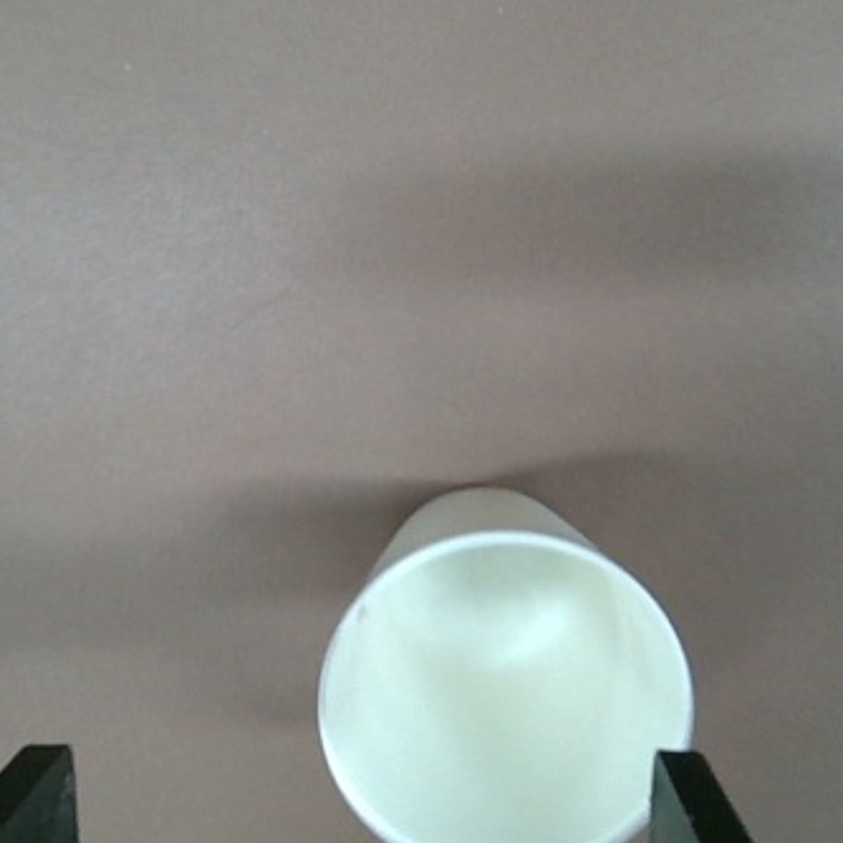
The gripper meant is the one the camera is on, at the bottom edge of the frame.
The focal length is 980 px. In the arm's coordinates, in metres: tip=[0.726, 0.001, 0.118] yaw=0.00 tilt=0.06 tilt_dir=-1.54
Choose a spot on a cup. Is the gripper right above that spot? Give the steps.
Cup: pixel (503, 675)
Where the gripper would land: (387, 595)
Gap right in the picture ≈ 0.032 m
Gap up in the picture ≈ -0.020 m
Picture right, in the arm's axes = (cos(yaw), sin(yaw)) = (cos(0.00), sin(0.00)) = (1.000, 0.000)
Picture up, in the arm's axes = (-sin(yaw), cos(yaw)) = (0.000, 1.000)
Move = gap right * picture right + gap up * picture up = 0.032 * (1.000, 0.000) + (-0.020) * (0.000, 1.000) = (0.032, -0.020) m
Goal = tip + move = (0.726, 0.001) + (0.032, -0.020) = (0.758, -0.019) m
Length of the move = sqrt(0.032^2 + (-0.020)^2) = 0.038 m
Lined up (within 0.02 m)? 0.038 >= 0.02, so no
